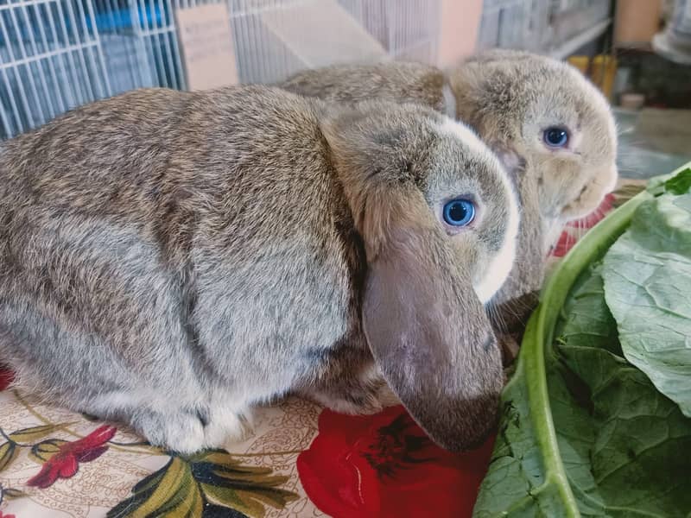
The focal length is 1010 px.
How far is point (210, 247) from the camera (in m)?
0.373
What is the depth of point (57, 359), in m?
0.399
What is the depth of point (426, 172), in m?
0.386
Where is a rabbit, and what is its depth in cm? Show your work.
Pixel: (516, 129)
Opposite edges: (342, 65), (596, 207)
Span in pixels = √((596 - 342)² + (207 - 65)²) = 291 px
Actual span ≈ 14.0 cm
Distance = focal length × actual span / span in pixels = 1010 × 14.0 / 291 = 48.6 cm
